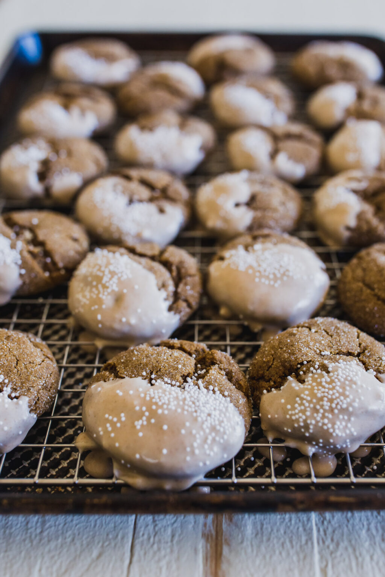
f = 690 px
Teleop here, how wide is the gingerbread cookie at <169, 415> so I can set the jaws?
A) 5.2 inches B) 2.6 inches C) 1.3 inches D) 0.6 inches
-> B
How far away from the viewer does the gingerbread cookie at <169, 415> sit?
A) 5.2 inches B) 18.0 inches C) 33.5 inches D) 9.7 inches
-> D
